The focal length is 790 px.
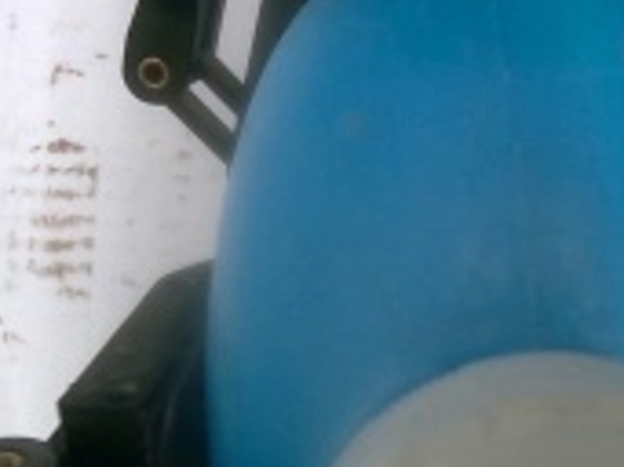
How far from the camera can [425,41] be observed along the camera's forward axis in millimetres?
76

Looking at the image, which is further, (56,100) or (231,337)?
(56,100)

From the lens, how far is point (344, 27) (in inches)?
3.21

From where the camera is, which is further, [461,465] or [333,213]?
[333,213]

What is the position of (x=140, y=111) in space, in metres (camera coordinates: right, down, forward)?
(-0.076, -0.055, 0.369)

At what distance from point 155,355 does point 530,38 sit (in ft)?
0.162

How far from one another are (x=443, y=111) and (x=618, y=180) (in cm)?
1.7

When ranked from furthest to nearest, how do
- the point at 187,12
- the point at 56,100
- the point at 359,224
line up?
the point at 56,100, the point at 187,12, the point at 359,224

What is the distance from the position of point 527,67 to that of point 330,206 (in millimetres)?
22

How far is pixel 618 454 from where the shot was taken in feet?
0.163

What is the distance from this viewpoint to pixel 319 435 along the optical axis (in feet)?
0.225

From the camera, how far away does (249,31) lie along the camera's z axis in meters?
0.359

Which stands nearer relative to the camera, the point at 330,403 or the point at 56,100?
the point at 330,403

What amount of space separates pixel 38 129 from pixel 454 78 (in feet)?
1.088

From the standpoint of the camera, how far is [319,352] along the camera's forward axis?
70mm

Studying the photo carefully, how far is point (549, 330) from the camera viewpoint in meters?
0.064

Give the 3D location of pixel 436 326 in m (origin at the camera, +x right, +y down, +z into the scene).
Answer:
(0.011, 0.008, 0.066)

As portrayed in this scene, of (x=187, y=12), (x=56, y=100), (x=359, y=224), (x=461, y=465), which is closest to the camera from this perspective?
(x=461, y=465)

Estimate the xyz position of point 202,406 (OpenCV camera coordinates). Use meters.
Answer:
(-0.011, 0.018, 0.084)

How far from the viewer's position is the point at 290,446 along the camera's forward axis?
7.0 centimetres

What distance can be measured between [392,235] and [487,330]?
0.012 m

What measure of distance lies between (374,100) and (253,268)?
0.065 feet

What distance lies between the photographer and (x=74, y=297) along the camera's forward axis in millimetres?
378
